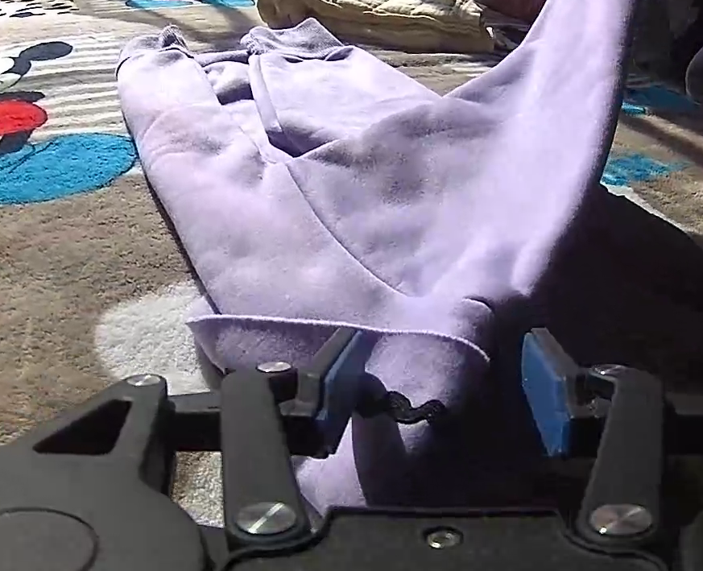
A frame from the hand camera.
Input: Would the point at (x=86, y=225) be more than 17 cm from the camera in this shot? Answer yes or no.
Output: Yes
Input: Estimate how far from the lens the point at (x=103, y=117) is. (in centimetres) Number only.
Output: 36.3
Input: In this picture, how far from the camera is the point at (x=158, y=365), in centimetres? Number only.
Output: 19.7
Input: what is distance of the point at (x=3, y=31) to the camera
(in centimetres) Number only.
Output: 53.1
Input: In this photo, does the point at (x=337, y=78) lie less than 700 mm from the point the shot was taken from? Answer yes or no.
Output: Yes
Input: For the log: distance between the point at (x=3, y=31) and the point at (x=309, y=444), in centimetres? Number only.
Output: 64.1
